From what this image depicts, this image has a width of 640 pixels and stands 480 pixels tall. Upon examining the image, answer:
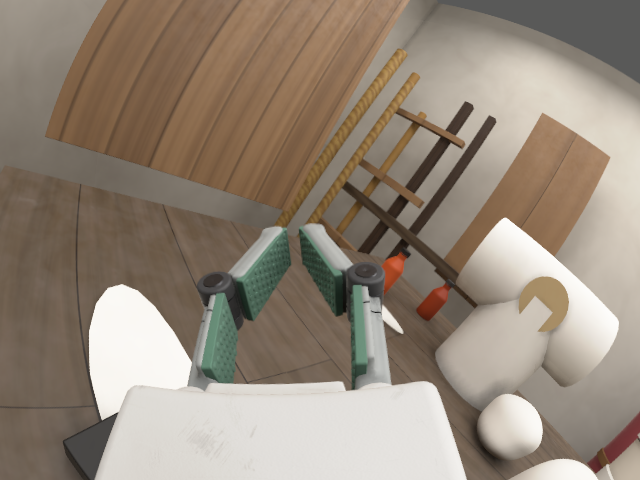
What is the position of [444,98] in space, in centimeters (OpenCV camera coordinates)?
(99.0, -112.5, 197.4)

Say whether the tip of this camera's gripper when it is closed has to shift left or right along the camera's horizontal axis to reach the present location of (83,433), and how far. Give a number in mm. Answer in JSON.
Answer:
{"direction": "left", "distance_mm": 151}

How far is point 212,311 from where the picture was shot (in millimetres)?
101

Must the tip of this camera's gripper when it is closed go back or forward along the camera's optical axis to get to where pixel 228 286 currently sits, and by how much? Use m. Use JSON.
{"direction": "back", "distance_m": 0.043}

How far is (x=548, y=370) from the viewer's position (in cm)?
52.6

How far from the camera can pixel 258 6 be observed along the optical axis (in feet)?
1.833

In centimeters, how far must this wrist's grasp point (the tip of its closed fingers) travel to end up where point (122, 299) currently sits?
26.1

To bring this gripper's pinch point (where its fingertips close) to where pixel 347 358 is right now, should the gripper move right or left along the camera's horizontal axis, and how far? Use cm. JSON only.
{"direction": "right", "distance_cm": 6.2}

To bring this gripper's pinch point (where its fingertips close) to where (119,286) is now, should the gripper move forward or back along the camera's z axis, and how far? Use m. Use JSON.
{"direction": "forward", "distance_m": 0.137}

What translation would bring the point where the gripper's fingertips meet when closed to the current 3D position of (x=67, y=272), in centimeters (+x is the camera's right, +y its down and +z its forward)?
(-28.6, 3.2, 9.4)

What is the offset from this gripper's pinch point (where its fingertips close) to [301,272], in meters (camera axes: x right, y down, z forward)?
(-0.030, 0.070, 0.521)

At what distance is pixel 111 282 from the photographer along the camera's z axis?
0.294 m

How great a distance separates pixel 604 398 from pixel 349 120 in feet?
8.435

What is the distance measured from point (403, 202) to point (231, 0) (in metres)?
1.428

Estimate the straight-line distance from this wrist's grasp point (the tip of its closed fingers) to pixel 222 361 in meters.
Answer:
0.078

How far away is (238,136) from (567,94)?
2.244 m

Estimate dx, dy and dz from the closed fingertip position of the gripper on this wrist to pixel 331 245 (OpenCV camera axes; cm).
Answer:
(1.9, -0.4, -2.0)

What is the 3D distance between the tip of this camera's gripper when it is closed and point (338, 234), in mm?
1760

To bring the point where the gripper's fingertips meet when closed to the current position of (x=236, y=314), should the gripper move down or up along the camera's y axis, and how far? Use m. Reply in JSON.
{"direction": "down", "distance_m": 0.026}

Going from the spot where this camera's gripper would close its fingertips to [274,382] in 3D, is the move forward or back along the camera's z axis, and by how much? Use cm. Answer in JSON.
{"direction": "forward", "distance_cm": 18.0}
